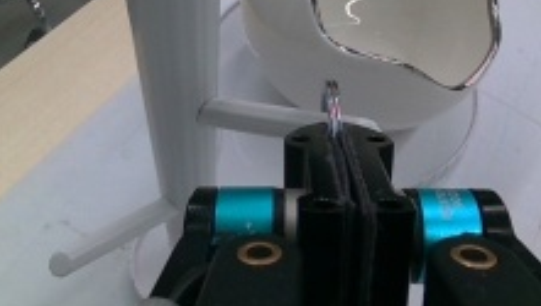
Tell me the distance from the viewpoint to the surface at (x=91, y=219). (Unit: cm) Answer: 26.8 cm
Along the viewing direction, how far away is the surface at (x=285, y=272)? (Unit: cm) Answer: 6.8 cm
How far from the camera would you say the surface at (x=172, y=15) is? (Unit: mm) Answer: 110 mm
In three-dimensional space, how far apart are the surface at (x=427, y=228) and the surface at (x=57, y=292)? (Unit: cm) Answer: 21.1 cm
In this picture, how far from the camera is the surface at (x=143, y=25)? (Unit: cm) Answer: 11.4 cm
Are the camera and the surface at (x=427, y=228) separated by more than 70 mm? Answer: Yes
